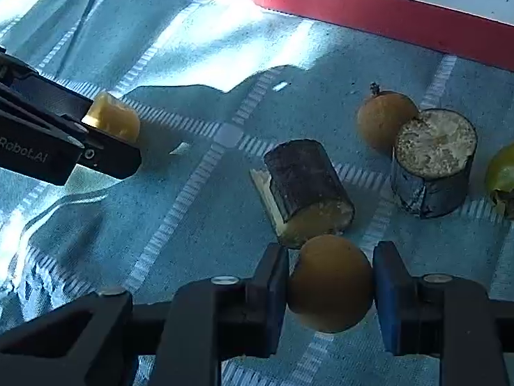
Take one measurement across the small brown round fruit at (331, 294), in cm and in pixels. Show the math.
Actual size: about 2.6 cm
Opposite edges: (331, 234), (331, 333)
Apparent size = 333 - 234 = 99 px
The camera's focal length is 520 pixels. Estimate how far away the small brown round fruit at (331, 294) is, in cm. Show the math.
Distance = focal length * actual size / apparent size = 520 * 2.6 / 99 = 13.7 cm
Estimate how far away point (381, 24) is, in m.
0.287
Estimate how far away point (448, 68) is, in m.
0.275
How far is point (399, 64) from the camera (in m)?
0.281
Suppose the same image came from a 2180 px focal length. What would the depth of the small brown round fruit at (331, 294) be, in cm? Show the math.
Distance = focal length * actual size / apparent size = 2180 * 2.6 / 99 = 57.3 cm
